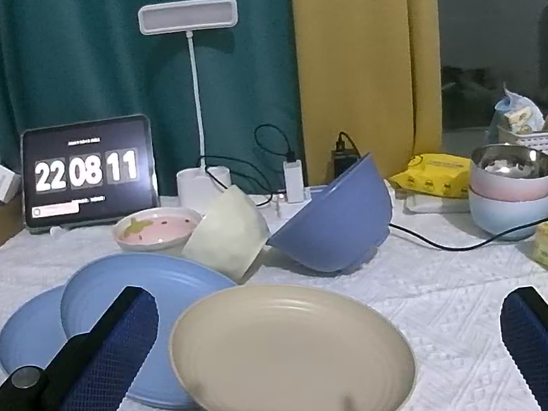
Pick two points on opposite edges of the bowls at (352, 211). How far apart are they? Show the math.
Physical span ≈ 13.0 cm
Edge pixels: (302, 267), (383, 178)
Span in the image = √((383 − 302)² + (267 − 178)²) = 120 px
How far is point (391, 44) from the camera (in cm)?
62.0
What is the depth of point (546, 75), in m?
0.99
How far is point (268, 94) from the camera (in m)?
0.69
